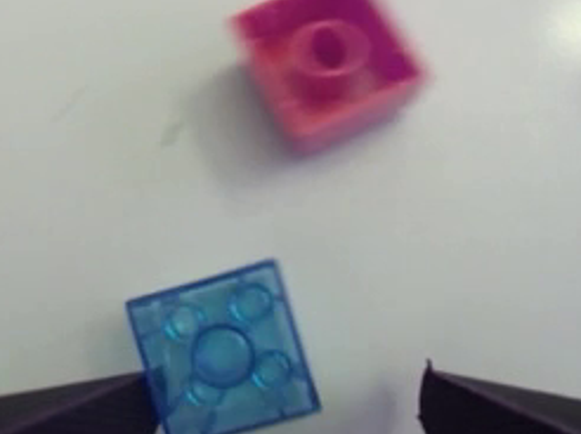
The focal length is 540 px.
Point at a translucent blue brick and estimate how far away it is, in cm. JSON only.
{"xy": [213, 326], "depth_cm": 10.7}
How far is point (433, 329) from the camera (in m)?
0.123
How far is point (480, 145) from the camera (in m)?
0.126
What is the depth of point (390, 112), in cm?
12.1
